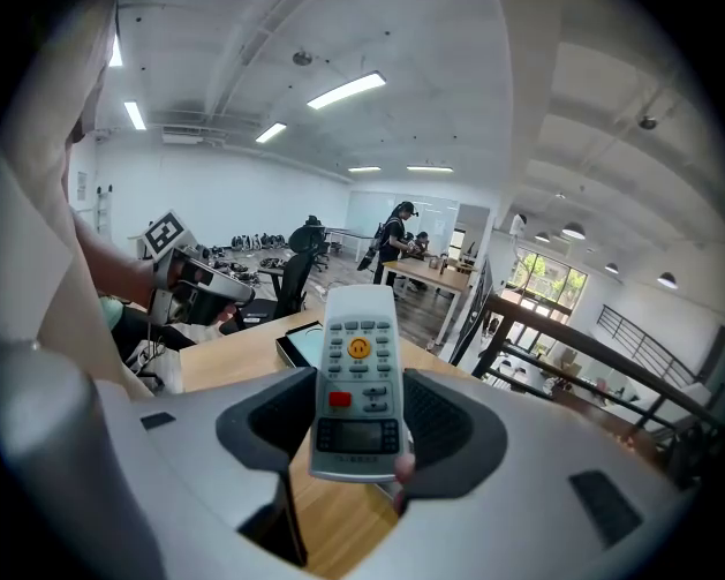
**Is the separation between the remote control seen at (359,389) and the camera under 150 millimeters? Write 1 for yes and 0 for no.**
1

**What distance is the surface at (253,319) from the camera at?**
1142 millimeters.

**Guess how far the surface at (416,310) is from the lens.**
2834 millimeters.

